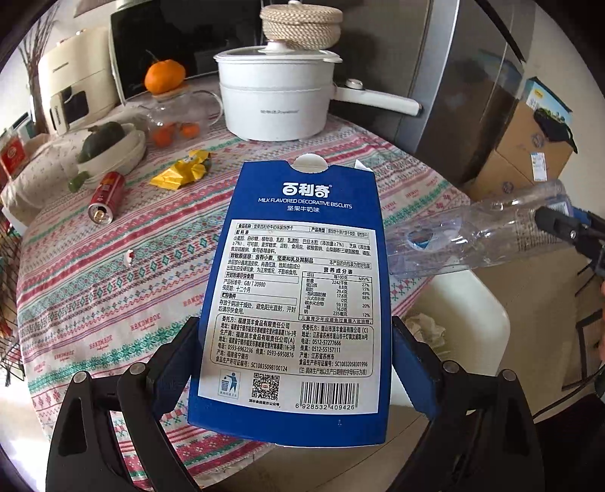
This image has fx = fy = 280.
| depth to the blue biscuit box seen at <298, 265> | 97mm |
| camera-to-red can seen at <106, 197> distance | 262mm |
| distance from camera to the yellow wrapper seen at <181, 174> | 297mm |
